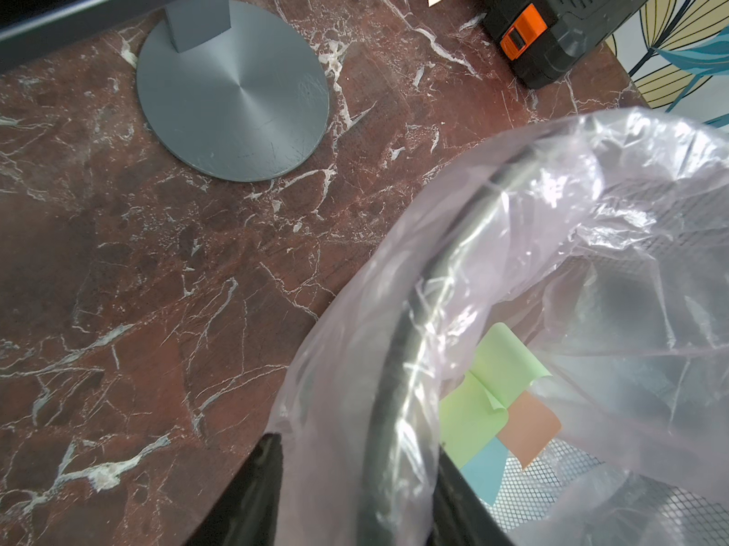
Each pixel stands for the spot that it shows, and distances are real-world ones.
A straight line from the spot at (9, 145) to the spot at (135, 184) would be 10.8 centimeters long.
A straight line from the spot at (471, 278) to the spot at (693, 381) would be 17.9 centimeters long.
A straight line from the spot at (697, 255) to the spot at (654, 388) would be 7.5 centimeters long.
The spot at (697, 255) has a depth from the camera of 15.7 centimeters.
